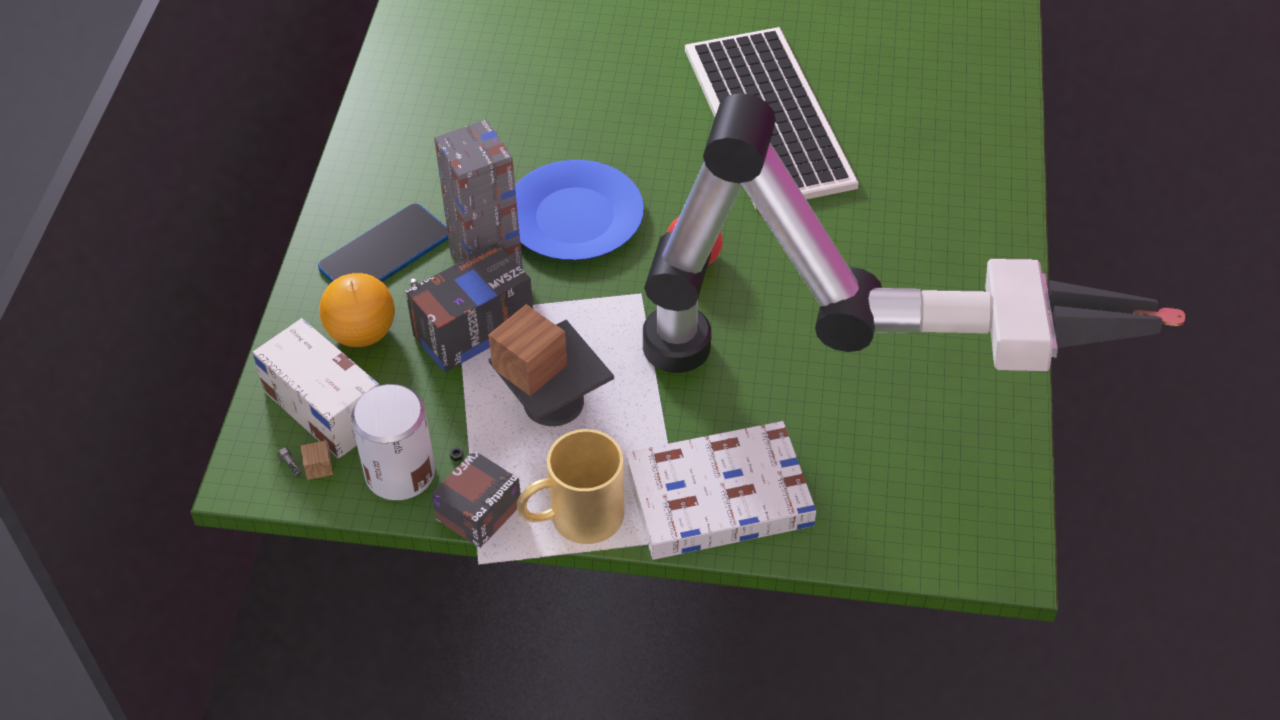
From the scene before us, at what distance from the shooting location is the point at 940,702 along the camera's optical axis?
2.408 m

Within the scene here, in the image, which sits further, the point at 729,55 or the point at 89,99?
the point at 89,99

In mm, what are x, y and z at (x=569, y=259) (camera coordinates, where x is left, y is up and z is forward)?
(83, 118, 1928)

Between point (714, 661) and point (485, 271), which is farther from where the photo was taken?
point (714, 661)

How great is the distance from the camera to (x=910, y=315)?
1626mm

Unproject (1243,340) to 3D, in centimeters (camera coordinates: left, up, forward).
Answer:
(-104.3, 3.4, 283.6)

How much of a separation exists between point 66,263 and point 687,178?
2.389 ft

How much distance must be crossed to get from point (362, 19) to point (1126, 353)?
4.737 ft

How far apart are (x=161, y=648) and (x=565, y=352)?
841mm

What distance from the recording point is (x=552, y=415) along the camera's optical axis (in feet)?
5.814

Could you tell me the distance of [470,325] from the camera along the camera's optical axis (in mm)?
1792

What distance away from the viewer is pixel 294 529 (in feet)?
5.606

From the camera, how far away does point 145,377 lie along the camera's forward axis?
6.750ft

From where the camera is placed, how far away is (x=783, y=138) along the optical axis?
2.034 m

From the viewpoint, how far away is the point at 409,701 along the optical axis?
7.921 ft

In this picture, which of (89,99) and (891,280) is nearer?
(891,280)

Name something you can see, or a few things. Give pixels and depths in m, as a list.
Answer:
- plate (577, 209): 1.974 m

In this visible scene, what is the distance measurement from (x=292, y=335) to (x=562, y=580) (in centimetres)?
89.6
